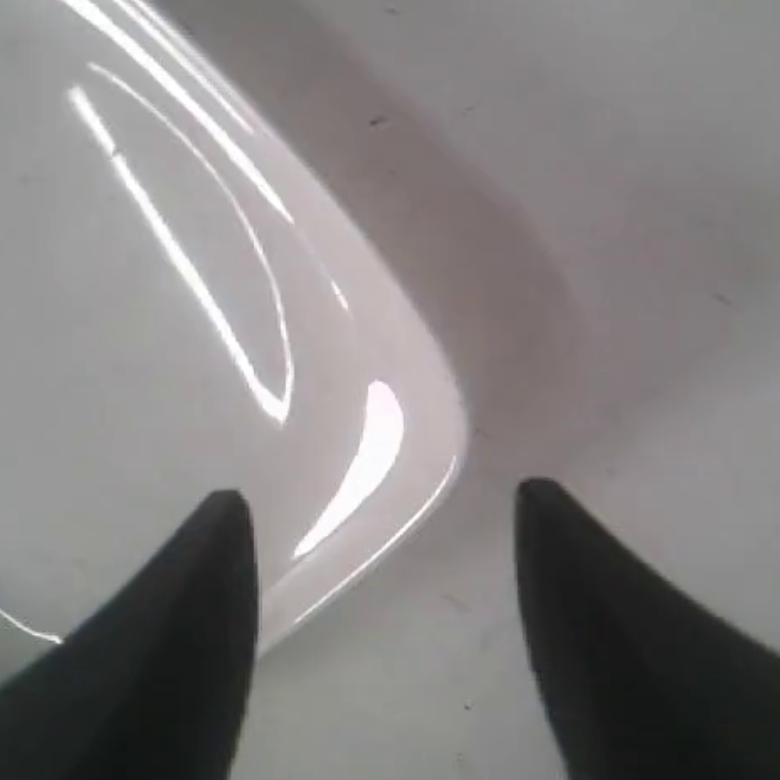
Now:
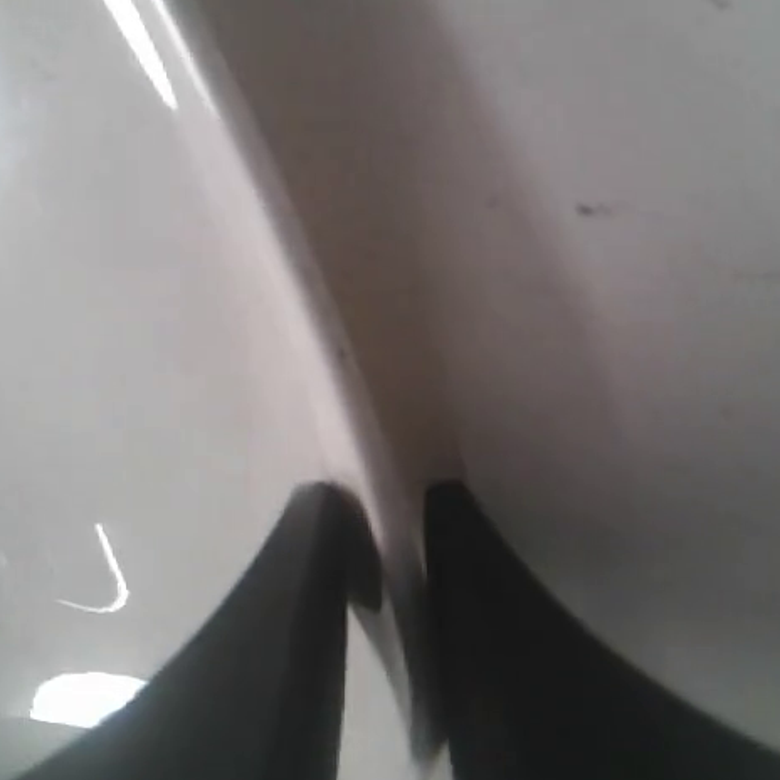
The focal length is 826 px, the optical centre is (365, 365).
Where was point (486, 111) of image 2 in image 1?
[306, 130]
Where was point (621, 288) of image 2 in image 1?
[399, 191]
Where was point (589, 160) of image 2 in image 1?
[361, 135]
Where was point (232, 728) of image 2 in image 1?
on the gripper
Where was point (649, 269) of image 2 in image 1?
[408, 176]
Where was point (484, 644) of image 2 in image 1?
on the gripper
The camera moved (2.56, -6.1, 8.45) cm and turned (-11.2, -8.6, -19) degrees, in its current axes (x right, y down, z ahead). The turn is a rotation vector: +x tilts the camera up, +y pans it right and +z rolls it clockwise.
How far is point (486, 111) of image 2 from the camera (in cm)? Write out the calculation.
Same point in image 1: (306, 130)
Lens distortion: small
Corrected for the turn = (306, 130) rotated by (11.2, 8.6, 19) degrees = (544, -43)
Disparity in y = -43 - 111 = -154 px
Pixels from centre = -43 - 365 = -408 px
Depth = (focal length × move down - pixels from centre × move ahead) / disparity = (826 × (-6.1) - (-408) × 8.45) / (-154) = (-5038.6 - (-3447.6)) / (-154) = -1591 / (-154) = 10.3 cm
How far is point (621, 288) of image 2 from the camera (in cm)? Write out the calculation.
Same point in image 1: (399, 191)
Lens distortion: small
Corrected for the turn = (399, 191) rotated by (11.2, 8.6, 19) degrees = (617, 54)
Disparity in y = 54 - 288 = -234 px
Pixels from centre = 54 - 365 = -311 px
Depth = (focal length × move down - pixels from centre × move ahead) / disparity = (826 × (-6.1) - (-311) × 8.45) / (-234) = (-5038.6 - (-2627.95)) / (-234) = -2410.65 / (-234) = 10.3 cm
